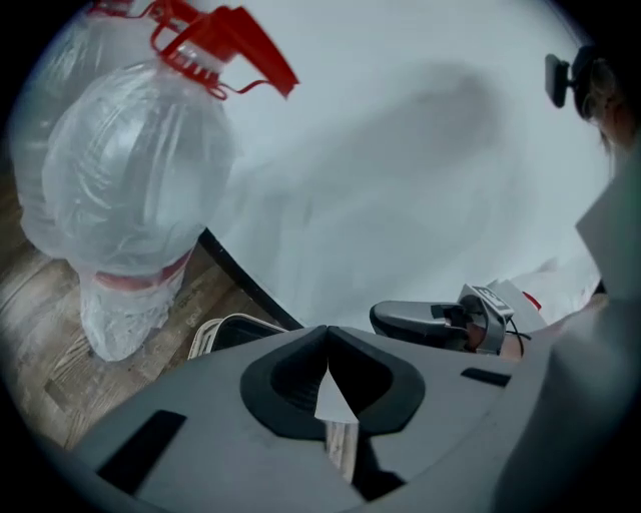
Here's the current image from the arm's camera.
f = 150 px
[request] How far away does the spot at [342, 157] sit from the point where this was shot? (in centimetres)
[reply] 28.2
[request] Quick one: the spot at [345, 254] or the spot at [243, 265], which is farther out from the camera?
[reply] spot at [243, 265]
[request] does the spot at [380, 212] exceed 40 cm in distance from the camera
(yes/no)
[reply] no
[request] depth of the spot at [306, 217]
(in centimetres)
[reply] 36.1
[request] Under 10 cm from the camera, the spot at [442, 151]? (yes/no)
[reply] no
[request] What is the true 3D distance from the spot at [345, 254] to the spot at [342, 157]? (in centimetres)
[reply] 23.2
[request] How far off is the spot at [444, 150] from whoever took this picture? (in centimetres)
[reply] 23.0
